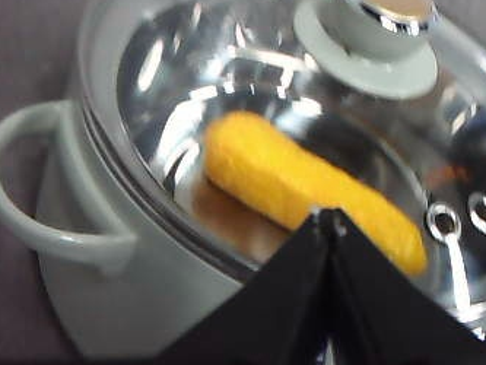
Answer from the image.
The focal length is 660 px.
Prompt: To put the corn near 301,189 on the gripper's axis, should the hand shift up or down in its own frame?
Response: It's down in the gripper's frame.

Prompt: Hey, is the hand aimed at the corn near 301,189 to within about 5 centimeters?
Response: No

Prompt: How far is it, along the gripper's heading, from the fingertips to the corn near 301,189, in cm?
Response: Looks like 18.6 centimeters.

